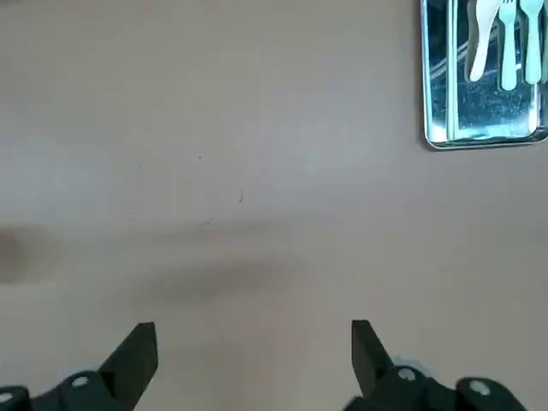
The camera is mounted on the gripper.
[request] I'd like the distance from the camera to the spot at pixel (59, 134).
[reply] It's 55.5 cm away.
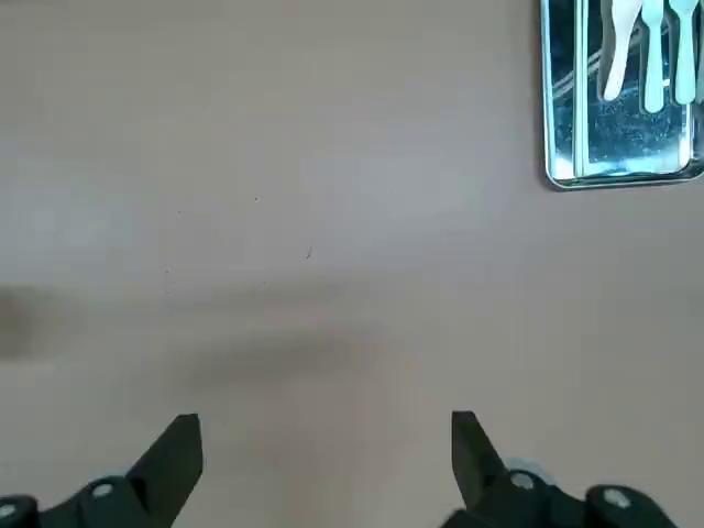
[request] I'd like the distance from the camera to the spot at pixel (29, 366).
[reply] It's 57.9 cm away.
